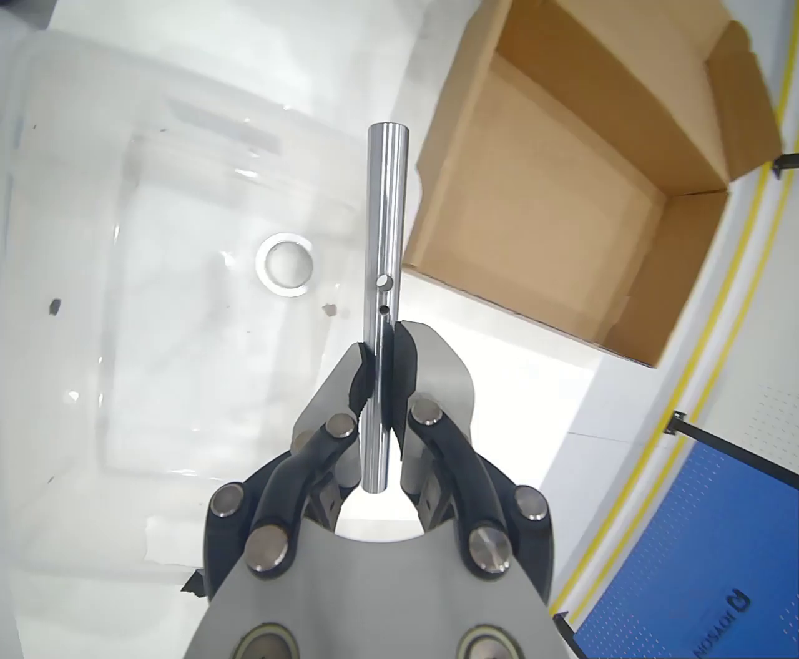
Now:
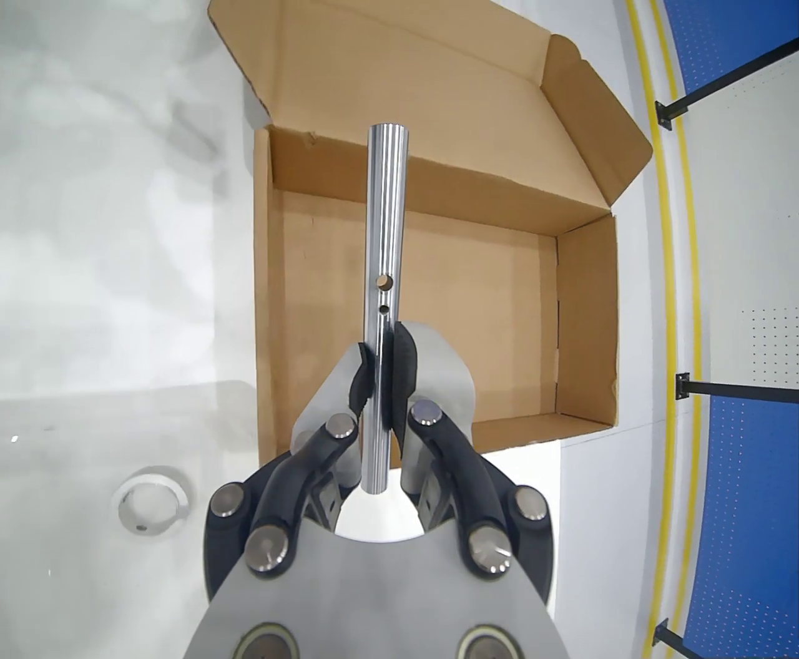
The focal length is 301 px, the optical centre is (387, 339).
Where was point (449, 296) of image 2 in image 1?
[565, 205]
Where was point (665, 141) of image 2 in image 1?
[768, 190]
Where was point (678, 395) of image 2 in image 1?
[666, 430]
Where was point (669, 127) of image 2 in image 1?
[778, 176]
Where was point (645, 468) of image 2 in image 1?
[607, 479]
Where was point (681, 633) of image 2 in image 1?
[575, 628]
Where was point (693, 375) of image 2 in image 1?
[689, 418]
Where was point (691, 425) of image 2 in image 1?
[665, 461]
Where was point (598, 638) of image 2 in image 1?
hidden
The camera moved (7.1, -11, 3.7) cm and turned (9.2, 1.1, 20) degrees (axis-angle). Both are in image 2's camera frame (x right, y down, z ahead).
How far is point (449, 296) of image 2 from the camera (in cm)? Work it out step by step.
Same point in image 1: (565, 205)
Lens distortion: too large to triangulate
Estimated depth ≈ 29.4 cm
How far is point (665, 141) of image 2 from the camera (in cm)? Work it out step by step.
Same point in image 1: (768, 190)
Lens distortion: too large to triangulate
Estimated depth ≈ 137.1 cm
